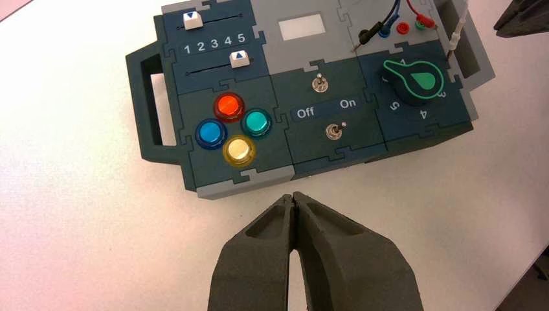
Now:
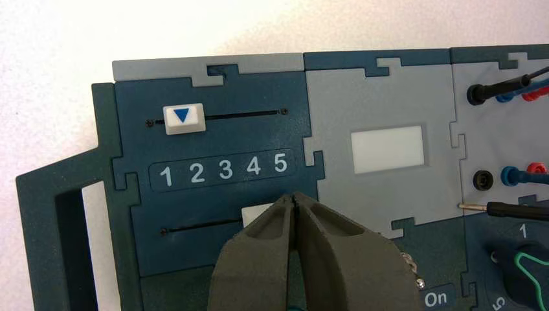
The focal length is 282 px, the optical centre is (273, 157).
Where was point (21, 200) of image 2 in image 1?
[127, 64]
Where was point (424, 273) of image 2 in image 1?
[336, 89]
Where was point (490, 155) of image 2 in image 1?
[368, 22]
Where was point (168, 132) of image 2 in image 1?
[186, 28]
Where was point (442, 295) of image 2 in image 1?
[352, 101]
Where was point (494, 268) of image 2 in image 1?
[387, 85]
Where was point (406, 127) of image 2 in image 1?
[311, 15]
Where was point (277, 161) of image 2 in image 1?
[239, 37]
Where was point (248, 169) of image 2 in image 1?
[225, 42]
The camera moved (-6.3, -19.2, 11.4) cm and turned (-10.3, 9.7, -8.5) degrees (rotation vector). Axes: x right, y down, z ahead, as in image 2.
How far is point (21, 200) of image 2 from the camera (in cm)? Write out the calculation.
In image 1: (127, 64)
Lens distortion: small
With the camera's turn undone = (127, 64) rotated by (10.3, -9.7, 8.5) degrees = (65, -41)
Shift in y = -41 − 200 = -241 px
Pixels from centre = -41 − 157 = -198 px
Depth = (focal length × move down − pixels from centre × move ahead) / shift = (282 × (-19.2) − (-198) × 11.4) / (-241) = (-5414.4 − (-2257.2)) / (-241) = -3157.2 / (-241) = 13.1 cm
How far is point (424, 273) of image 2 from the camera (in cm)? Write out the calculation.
In image 1: (336, 89)
Lens distortion: small
With the camera's turn undone = (336, 89) rotated by (10.3, -9.7, 8.5) degrees = (303, 42)
Shift in y = 42 − 273 = -231 px
Pixels from centre = 42 − 157 = -115 px
Depth = (focal length × move down − pixels from centre × move ahead) / shift = (282 × (-19.2) − (-115) × 11.4) / (-231) = (-5414.4 − (-1311)) / (-231) = -4103.4 / (-231) = 17.8 cm
